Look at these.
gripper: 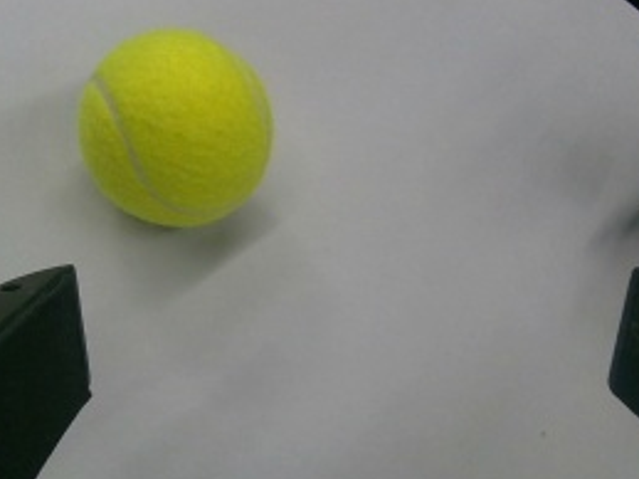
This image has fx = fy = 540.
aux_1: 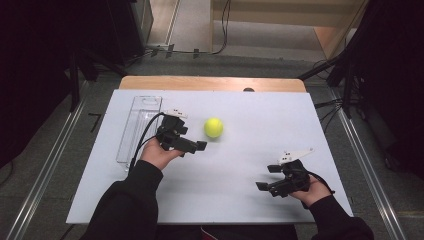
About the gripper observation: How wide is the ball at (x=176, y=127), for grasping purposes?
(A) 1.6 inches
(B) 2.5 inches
(B) 2.5 inches
